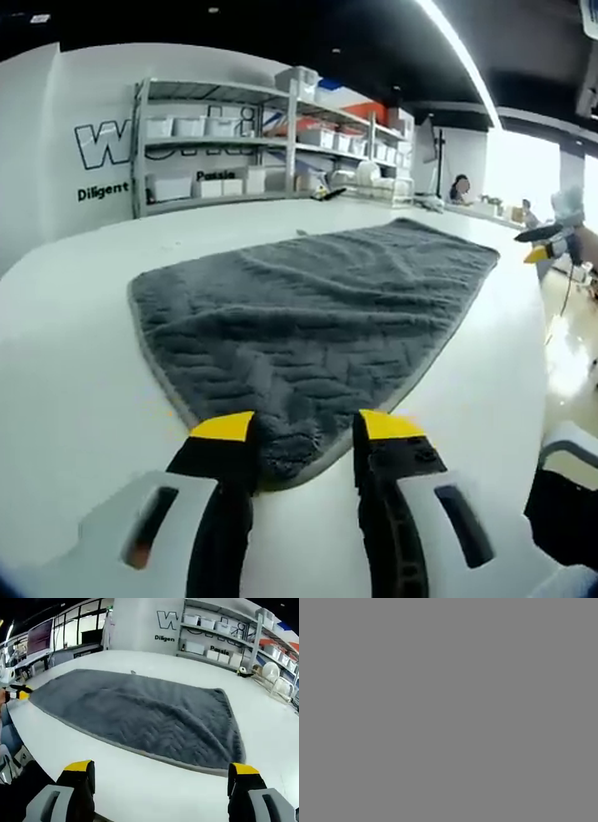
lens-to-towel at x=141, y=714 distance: 0.265 m
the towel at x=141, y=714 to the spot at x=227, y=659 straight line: 2.502 m
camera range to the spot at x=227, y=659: 1.899 m
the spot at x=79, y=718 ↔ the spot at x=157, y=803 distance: 0.225 m
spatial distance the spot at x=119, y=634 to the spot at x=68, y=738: 2.908 m
